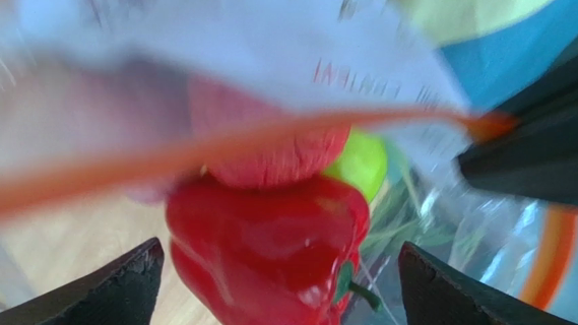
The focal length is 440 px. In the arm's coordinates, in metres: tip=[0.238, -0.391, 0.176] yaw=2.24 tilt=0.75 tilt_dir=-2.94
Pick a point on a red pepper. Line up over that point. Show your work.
Red pepper: at (265, 243)
Spot straight below the gripper: (269, 241)
Gap right in the picture ≈ -0.001 m
Gap up in the picture ≈ -0.001 m
Picture right, in the arm's axes = (cos(yaw), sin(yaw)) = (cos(2.24), sin(2.24)) = (-0.620, 0.784)
Picture up, in the arm's axes = (-sin(yaw), cos(yaw)) = (-0.784, -0.620)
Move = gap right × picture right + gap up × picture up = -0.001 × (-0.620, 0.784) + (-0.001) × (-0.784, -0.620) = (0.001, 0.000) m
Target = tip + move = (0.238, -0.391) + (0.001, 0.000) = (0.239, -0.391) m
Distance to move = √(0.001² + 0.000²) = 0.001 m
Lined up to begin with (within 0.02 m)? 0.001 < 0.02, so yes
